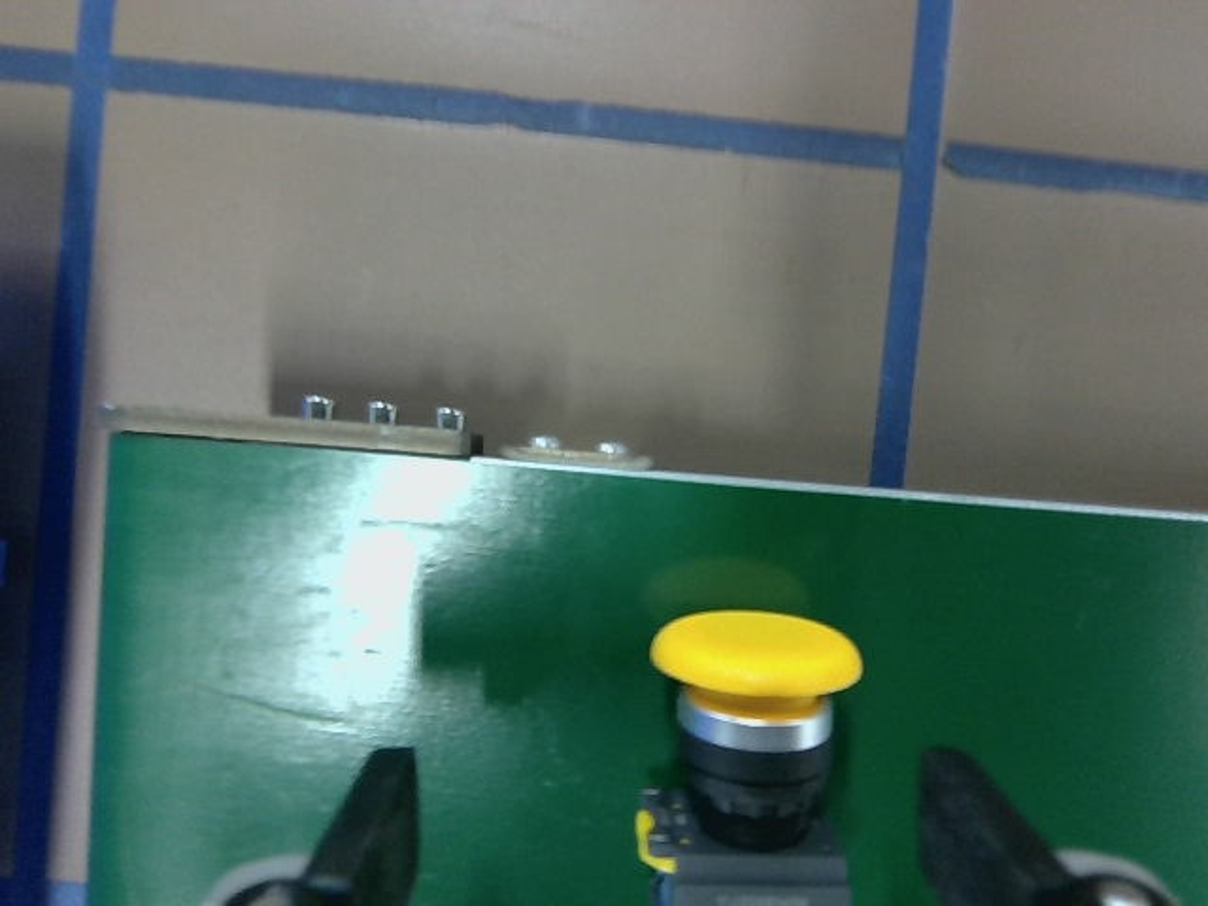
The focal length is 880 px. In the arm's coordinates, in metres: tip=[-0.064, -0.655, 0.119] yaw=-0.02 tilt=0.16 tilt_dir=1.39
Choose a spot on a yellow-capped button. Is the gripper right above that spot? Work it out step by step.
Yellow-capped button: pixel (744, 661)
Going straight down, the gripper lands at: (666, 733)
Gap right in the image ≈ 0.016 m
Gap up in the image ≈ 0.017 m
Image right, in the arm's axes = (cos(yaw), sin(yaw)) = (cos(-0.02), sin(-0.02)) = (1.000, -0.020)
Image up, in the arm's axes = (-sin(yaw), cos(yaw)) = (0.020, 1.000)
Move = gap right * image right + gap up * image up = 0.016 * (1.000, -0.020) + 0.017 * (0.020, 1.000) = (0.016, 0.017) m
Target = tip + move = (-0.064, -0.655) + (0.016, 0.017) = (-0.048, -0.638) m
Distance to move = sqrt(0.016^2 + 0.017^2) = 0.023 m
Lined up (within 0.02 m)? 0.023 >= 0.02, so no
